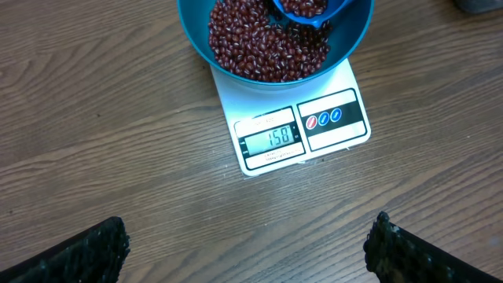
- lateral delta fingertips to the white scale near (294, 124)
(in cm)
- Right 5 centimetres
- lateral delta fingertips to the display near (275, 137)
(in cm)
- Right 3 centimetres
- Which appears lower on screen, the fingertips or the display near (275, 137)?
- The fingertips
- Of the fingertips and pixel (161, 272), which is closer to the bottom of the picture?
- Pixel (161, 272)
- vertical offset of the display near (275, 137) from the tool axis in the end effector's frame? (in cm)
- Down 5 centimetres
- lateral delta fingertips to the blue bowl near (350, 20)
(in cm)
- Right 9 centimetres
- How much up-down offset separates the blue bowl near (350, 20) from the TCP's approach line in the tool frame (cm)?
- Up 7 centimetres
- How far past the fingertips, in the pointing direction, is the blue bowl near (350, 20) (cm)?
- 19 centimetres
